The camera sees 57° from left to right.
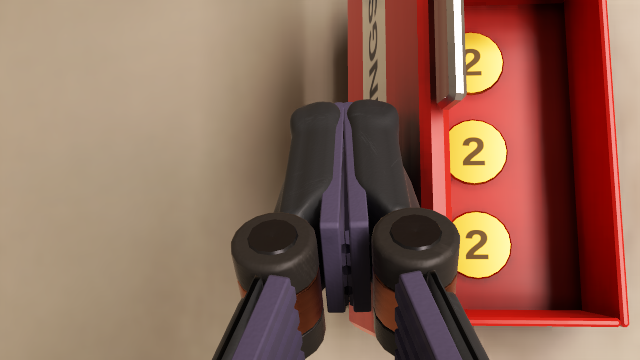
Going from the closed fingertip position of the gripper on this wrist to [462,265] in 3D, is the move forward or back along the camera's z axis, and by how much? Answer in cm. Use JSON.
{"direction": "forward", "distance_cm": 11.4}

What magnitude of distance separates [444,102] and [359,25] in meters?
0.085

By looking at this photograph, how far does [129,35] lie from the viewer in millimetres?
283

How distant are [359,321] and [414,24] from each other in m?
0.098

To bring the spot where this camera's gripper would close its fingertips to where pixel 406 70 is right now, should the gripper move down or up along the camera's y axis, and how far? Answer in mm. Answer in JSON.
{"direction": "up", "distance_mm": 26}

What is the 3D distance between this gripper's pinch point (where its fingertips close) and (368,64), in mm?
61

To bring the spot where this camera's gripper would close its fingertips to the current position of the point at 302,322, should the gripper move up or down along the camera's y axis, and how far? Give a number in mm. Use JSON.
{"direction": "down", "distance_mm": 26}

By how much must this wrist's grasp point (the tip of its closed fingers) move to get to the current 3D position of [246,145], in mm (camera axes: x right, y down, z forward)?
(-39, -15, 134)

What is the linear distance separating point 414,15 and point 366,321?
0.093 m

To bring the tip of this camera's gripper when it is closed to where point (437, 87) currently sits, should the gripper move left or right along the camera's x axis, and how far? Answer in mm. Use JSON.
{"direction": "right", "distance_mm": 20}

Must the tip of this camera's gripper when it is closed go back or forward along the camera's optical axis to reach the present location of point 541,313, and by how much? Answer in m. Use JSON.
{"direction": "forward", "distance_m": 0.093}

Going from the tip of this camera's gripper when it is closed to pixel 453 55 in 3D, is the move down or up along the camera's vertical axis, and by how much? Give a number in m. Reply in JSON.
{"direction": "up", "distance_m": 0.025}

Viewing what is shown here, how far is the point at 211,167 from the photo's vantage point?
27.1 centimetres

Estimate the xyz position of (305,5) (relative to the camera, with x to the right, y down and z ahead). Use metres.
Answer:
(-0.007, -0.082, 0.278)

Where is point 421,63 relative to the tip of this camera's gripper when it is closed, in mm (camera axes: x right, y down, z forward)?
(17, -25, -3)

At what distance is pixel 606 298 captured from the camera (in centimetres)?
22.1

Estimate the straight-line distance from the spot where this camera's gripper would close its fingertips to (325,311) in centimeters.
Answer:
13.4

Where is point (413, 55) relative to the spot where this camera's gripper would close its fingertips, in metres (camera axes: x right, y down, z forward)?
(0.016, -0.028, 0.001)

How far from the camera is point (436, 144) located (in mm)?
130

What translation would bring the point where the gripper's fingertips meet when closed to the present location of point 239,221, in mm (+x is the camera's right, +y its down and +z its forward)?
(-42, 19, 130)
